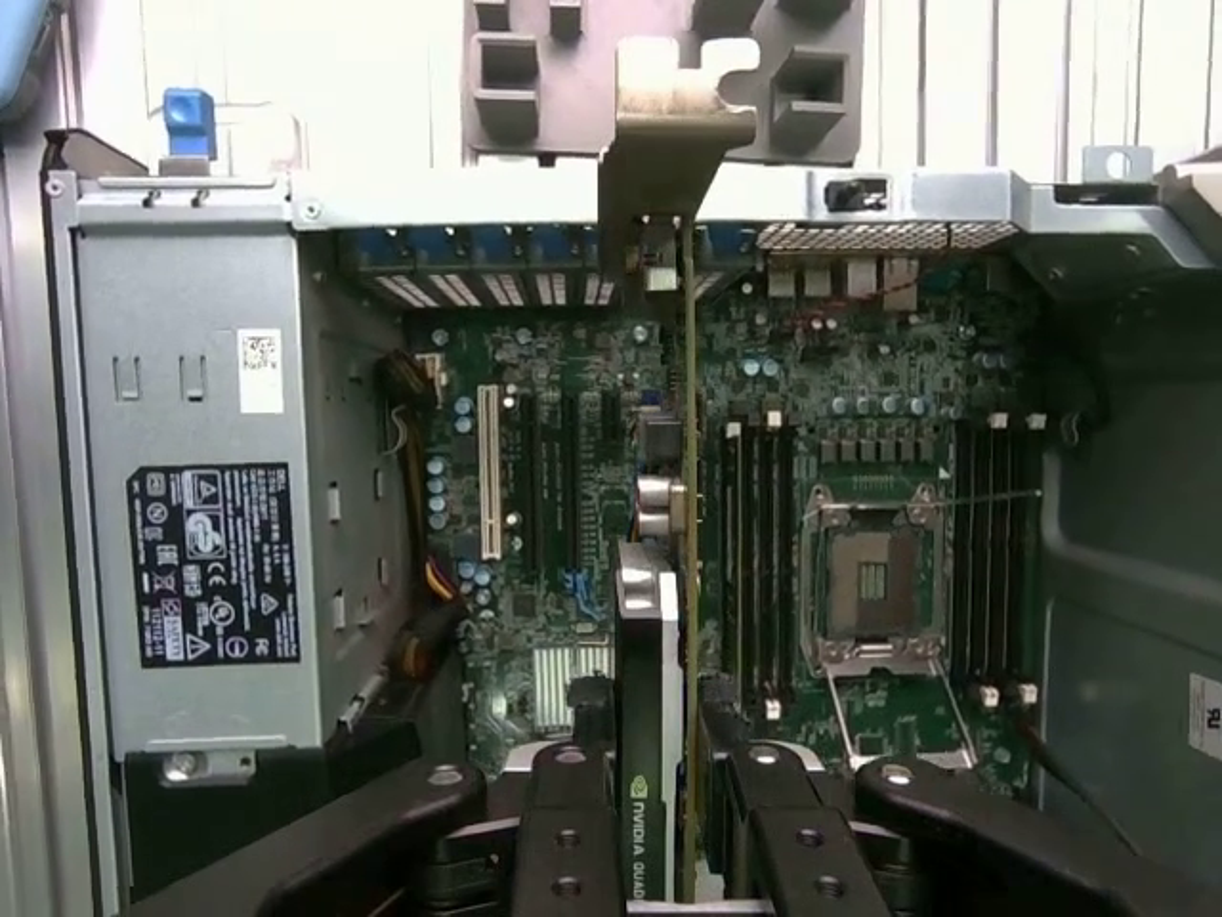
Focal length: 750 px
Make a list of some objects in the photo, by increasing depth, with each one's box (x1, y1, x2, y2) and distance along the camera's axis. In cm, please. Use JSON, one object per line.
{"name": "light blue plastic object", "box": [162, 88, 218, 160], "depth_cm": 22.9}
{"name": "blue plastic clip", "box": [561, 569, 603, 621], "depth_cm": 38.1}
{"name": "gray plastic holder", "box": [464, 0, 865, 166], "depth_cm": 38.5}
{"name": "green motherboard", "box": [407, 260, 1043, 793], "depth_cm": 39.0}

